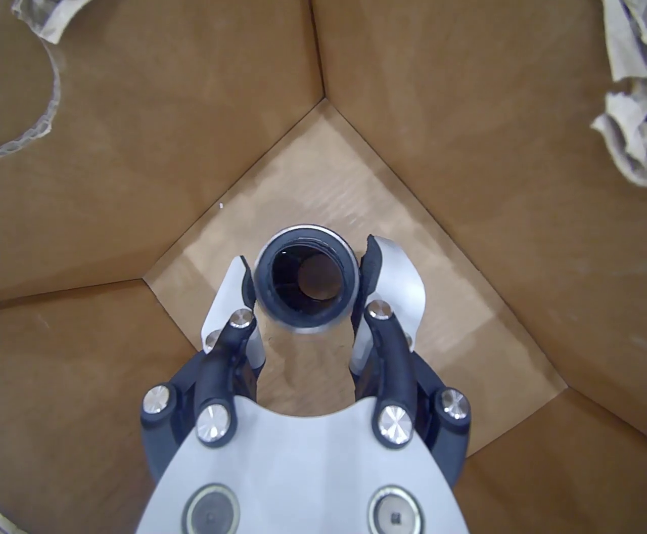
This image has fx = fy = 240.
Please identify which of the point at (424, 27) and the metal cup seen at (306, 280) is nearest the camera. The point at (424, 27).
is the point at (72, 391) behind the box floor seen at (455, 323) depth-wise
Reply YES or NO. NO.
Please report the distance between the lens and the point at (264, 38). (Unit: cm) 10.4 cm.
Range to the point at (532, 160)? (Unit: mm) 69 mm.
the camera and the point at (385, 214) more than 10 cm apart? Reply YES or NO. YES.
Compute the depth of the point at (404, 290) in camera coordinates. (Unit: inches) 3.6 in.
